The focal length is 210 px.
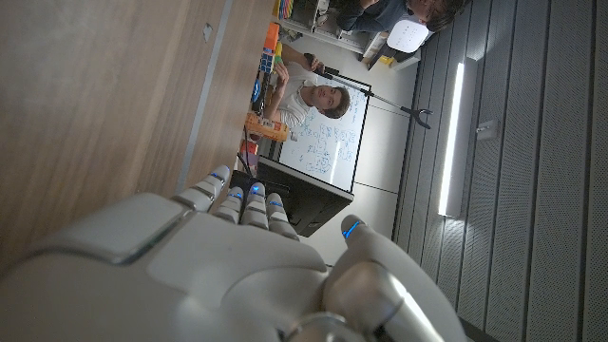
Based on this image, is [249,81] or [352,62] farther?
[352,62]

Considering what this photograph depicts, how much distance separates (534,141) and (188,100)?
5.711 feet

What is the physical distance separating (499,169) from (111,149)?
6.034 feet

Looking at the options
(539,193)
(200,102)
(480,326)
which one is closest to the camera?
(200,102)

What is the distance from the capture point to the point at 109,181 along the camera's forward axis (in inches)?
5.03

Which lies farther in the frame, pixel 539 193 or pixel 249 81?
pixel 539 193

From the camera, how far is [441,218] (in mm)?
1689

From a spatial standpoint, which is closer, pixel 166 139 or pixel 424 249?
pixel 166 139

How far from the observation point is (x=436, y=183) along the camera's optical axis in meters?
1.80

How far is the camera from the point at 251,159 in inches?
29.23

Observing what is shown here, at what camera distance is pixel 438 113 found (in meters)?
1.96

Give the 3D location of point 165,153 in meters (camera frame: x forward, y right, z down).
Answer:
(0.184, -0.117, -0.018)

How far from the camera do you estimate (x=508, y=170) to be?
1283 millimetres

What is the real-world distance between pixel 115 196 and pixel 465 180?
1.95 meters

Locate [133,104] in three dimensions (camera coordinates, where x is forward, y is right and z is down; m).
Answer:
(0.133, -0.105, -0.042)

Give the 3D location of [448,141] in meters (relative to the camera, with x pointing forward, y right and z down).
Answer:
(1.622, 1.148, -0.250)

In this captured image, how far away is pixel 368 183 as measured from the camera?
2232 mm

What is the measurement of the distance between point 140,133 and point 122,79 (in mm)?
35

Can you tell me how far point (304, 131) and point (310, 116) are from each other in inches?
5.67

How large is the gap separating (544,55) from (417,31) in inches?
30.56

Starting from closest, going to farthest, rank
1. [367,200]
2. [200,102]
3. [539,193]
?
[200,102], [539,193], [367,200]

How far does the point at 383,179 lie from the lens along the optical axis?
7.394ft

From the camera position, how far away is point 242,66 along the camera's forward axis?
14.54 inches
